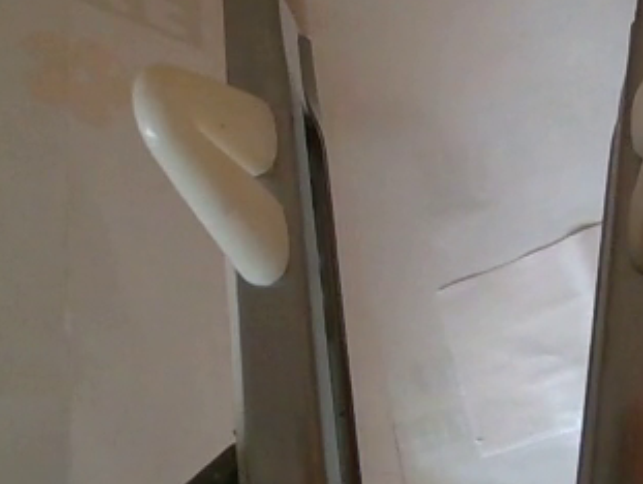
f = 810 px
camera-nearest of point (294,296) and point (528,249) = point (294,296)
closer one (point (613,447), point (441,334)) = point (613,447)
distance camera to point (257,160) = 9.0 centimetres
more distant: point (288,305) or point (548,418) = point (548,418)
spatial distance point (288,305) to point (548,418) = 15.5 centimetres
